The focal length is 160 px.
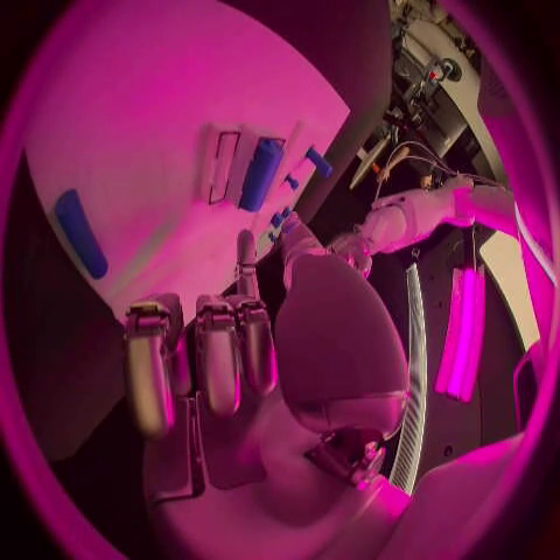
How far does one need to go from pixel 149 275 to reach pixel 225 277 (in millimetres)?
202

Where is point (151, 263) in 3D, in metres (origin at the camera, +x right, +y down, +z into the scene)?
(-0.119, -0.012, 0.121)

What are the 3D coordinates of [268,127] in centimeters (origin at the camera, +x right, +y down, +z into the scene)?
(-0.6, -11.9, 12.6)

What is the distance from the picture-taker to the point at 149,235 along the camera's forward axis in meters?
0.103

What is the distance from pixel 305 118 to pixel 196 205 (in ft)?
0.496

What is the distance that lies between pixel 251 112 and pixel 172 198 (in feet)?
0.281

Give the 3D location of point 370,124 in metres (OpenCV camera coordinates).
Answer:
(0.311, -0.407, 0.358)

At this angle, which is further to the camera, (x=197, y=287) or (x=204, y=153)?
(x=197, y=287)

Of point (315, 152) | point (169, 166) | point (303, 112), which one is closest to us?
point (169, 166)

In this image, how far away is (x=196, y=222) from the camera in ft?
0.473

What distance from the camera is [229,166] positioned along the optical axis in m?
0.113

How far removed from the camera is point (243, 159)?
0.115m

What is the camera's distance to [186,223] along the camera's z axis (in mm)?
133

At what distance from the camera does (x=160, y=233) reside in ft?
0.369

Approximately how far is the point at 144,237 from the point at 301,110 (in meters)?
0.189

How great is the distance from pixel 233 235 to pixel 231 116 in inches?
5.91

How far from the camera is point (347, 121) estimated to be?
0.769 ft

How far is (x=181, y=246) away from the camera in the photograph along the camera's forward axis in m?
0.148

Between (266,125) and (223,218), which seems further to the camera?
(223,218)

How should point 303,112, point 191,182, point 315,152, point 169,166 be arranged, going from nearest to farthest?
point 169,166
point 191,182
point 303,112
point 315,152

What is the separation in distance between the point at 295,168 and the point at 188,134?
0.178m

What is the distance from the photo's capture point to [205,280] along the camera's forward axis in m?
0.256
